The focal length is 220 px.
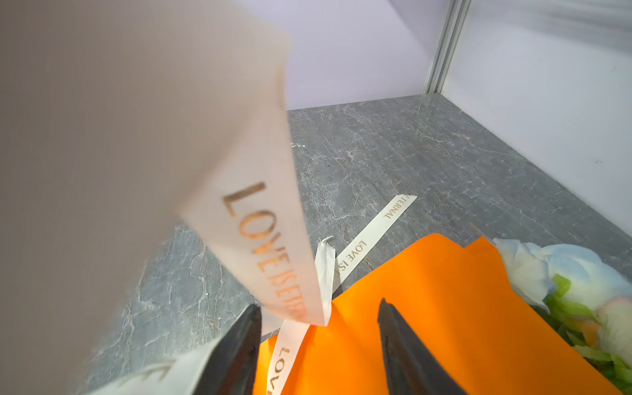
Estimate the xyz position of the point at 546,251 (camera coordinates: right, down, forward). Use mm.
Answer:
(244, 62, 238)

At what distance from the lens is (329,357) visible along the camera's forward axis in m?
0.19

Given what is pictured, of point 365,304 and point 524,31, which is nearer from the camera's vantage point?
point 365,304

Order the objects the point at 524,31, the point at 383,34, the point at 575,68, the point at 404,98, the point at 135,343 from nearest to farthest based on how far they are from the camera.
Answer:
the point at 135,343 < the point at 575,68 < the point at 524,31 < the point at 383,34 < the point at 404,98

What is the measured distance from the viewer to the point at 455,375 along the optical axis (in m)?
0.18

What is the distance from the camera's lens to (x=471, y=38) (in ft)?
1.74

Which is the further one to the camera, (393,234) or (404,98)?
(404,98)

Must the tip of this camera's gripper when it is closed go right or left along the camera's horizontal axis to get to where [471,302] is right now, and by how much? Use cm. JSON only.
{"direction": "right", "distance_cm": 14.2}

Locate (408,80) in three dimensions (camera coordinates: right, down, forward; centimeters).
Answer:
(25.5, -29.2, 63.3)

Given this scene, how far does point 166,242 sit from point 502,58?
0.70 metres

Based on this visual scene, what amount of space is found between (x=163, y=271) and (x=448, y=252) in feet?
1.12

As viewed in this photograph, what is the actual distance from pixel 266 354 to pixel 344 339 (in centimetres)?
7.0

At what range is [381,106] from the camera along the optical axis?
58.0cm

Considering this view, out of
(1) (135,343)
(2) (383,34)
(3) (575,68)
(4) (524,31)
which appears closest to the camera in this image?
(1) (135,343)

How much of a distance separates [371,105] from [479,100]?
0.826 feet

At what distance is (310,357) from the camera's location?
0.19 m

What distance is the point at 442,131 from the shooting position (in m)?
0.49

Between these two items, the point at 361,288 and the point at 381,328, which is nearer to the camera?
the point at 381,328

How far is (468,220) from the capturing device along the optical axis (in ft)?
1.06

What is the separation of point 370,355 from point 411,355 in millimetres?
153

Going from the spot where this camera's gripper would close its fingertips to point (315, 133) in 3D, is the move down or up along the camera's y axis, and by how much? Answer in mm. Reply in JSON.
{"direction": "up", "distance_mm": 170}

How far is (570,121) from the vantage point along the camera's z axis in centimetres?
37.1

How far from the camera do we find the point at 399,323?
0.255 ft

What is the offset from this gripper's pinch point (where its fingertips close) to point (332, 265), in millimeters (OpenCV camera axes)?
(18, 40, 189)

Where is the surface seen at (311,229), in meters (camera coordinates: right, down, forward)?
(-0.012, 0.053, 0.321)

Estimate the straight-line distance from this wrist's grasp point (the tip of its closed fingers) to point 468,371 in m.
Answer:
0.17

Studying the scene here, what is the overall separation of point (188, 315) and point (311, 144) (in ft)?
1.12
